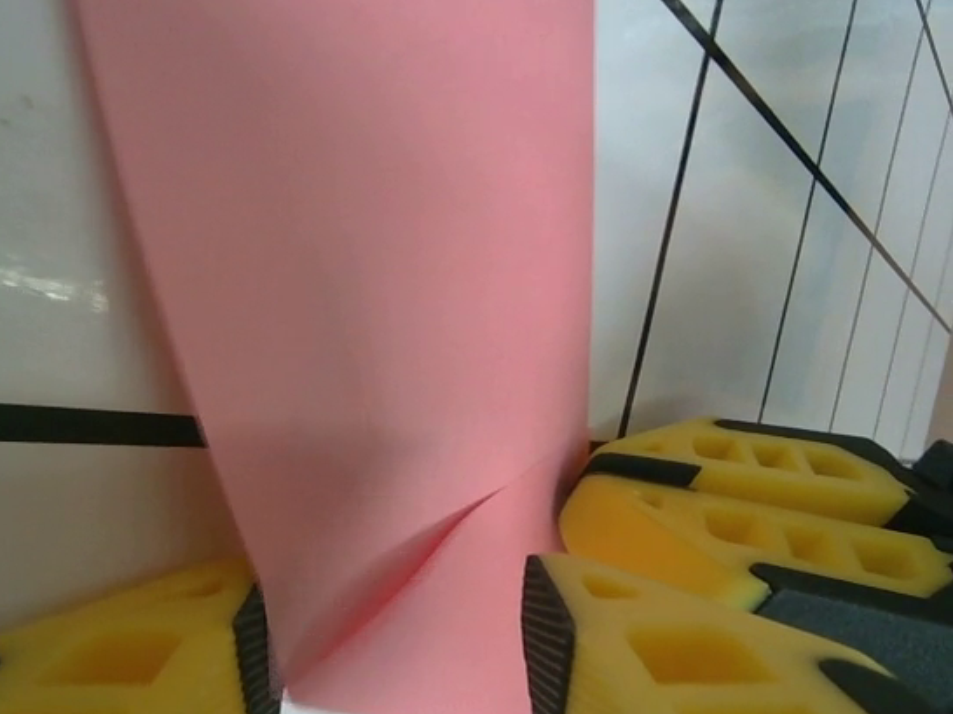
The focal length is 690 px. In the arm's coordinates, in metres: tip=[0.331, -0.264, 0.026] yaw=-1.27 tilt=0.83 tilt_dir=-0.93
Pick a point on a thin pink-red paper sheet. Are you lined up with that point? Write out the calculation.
Thin pink-red paper sheet: at (348, 93)
Going straight down, the gripper lands at: (333, 543)
Offset right in the picture ≈ 0.005 m
Offset up in the picture ≈ 0.066 m
Picture right, in the arm's axes = (cos(yaw), sin(yaw)) = (cos(-1.27), sin(-1.27)) = (0.296, -0.955)
Picture up, in the arm's axes = (-sin(yaw), cos(yaw)) = (0.955, 0.296)
Move = offset right * picture right + offset up * picture up = 0.005 * (0.296, -0.955) + 0.066 * (0.955, 0.296) = (0.065, 0.015) m
Target = tip + move = (0.331, -0.264) + (0.065, 0.015) = (0.396, -0.249) m
Distance to move = sqrt(0.065^2 + 0.015^2) = 0.067 m
Lined up (within 0.02 m)? 0.067 >= 0.02, so no
